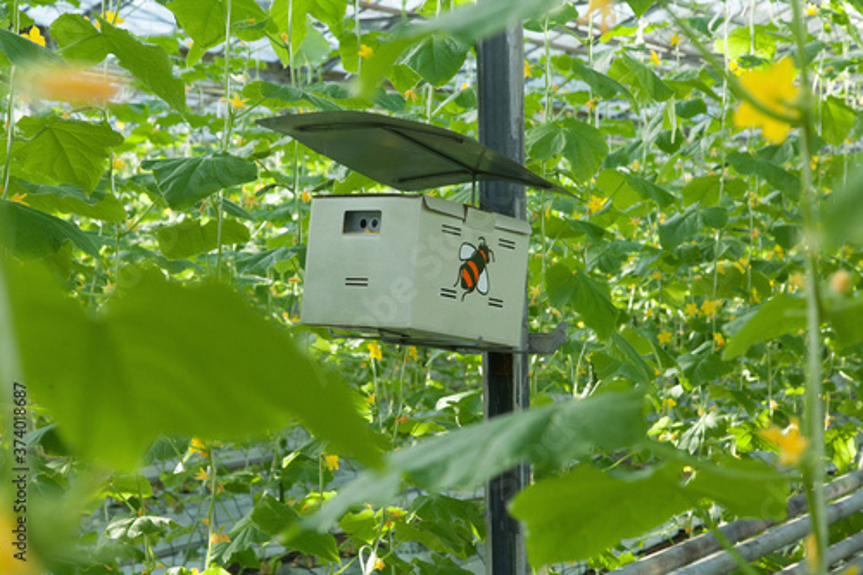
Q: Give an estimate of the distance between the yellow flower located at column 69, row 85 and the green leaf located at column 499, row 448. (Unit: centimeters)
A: Roughly 38.3 cm
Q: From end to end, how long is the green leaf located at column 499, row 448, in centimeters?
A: Roughly 23.4 cm
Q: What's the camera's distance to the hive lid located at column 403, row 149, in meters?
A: Roughly 1.630 m
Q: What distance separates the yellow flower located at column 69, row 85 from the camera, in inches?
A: Roughly 27.3 in
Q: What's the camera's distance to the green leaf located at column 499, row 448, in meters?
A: Roughly 0.916 m
